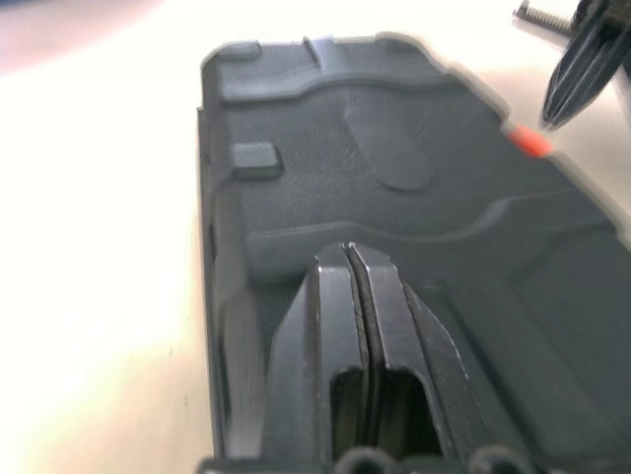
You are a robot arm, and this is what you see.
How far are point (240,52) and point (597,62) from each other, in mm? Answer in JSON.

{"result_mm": 169}

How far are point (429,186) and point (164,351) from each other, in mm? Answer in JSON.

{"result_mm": 107}

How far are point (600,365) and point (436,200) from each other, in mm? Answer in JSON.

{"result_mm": 61}

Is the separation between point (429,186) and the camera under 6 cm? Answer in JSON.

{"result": false}

